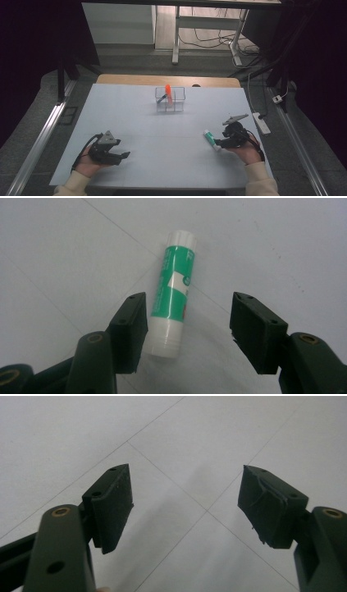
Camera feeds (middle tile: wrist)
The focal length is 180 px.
Of the glue stick located at 174,291 and the spot at pixel 114,217, the one sitting further away is the spot at pixel 114,217.
As the crow flies, the spot at pixel 122,292 to the spot at pixel 114,217 is 7.7 cm.
Judging by eye, the spot at pixel 213,276 is 15.5 cm from the camera.
The picture puts the spot at pixel 209,252 at a depth of 16.1 cm.
Ranking the spot at pixel 259,334 and the spot at pixel 122,292 by depth, the farther comes out as the spot at pixel 122,292.
From the lens, the spot at pixel 209,337 is about 14.3 cm away.
